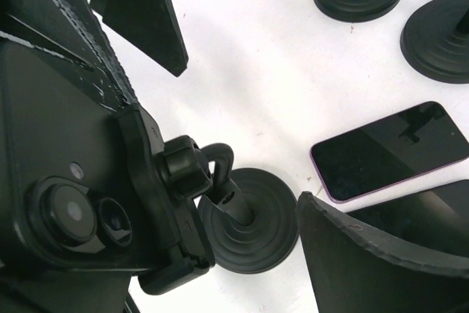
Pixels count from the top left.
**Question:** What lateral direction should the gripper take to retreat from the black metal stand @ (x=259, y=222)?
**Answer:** Left.

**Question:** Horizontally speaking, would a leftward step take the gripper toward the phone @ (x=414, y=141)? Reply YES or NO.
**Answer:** NO.

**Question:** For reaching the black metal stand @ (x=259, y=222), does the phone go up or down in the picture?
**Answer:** Down.

